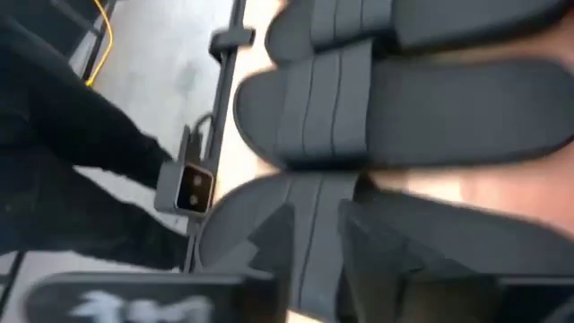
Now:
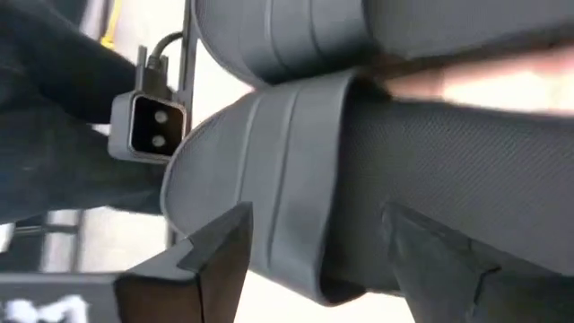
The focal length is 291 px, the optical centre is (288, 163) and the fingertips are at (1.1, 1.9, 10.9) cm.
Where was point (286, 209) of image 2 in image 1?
[310, 259]
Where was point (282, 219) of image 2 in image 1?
[309, 265]
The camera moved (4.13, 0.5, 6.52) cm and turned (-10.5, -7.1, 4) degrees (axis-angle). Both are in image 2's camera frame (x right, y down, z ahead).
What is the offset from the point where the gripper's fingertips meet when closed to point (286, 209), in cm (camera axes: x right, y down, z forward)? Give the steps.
Same point in image 1: (310, 259)
Lens distortion: small
Without the rotation = (310, 259) rotated by (10.5, 7.1, -4) degrees = (350, 201)
Shift in x = 350 - 286 = 64 px
Pixels from centre = 350 - 288 = 62 px
Depth = (focal length × move right - pixels from centre × move ahead) / shift = (291 × 4.13 - 62 × 6.52) / 64 = (1201.83 - 404.24) / 64 = 797.59 / 64 = 12.5 cm
Right of the camera = (x - centre x) × depth / focal length = (286 - 288) × 12.5 / 291 = -0.1 cm
Down from the camera = (y - centre y) × depth / focal length = (209 - 163) × 12.5 / 291 = 2.0 cm
From the fingertips = (right, down, depth) - fingertips = (-0.1, 2.0, 12.5) - (1.1, 1.9, 10.9) = (-1.2, 0.1, 1.6) cm
Would the fingertips close on that exact spot? maybe
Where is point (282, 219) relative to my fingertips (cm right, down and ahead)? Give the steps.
Same point in image 1: (309, 265)
Lens distortion: small
Without the rotation = (309, 265) rotated by (10.5, 7.1, -4) degrees = (349, 206)
Shift in x = 349 - 282 = 67 px
Pixels from centre = 349 - 288 = 61 px
Depth = (focal length × move right - pixels from centre × move ahead) / shift = (291 × 4.13 - 61 × 6.52) / 67 = (1201.83 - 397.72) / 67 = 804.11 / 67 = 12.0 cm
Right of the camera = (x - centre x) × depth / focal length = (282 - 288) × 12.0 / 291 = -0.2 cm
Down from the camera = (y - centre y) × depth / focal length = (219 - 163) × 12.0 / 291 = 2.3 cm
From the fingertips = (right, down, depth) - fingertips = (-0.2, 2.3, 12.0) - (1.1, 1.9, 10.9) = (-1.3, 0.4, 1.1) cm
Would the fingertips close on that exact spot? maybe
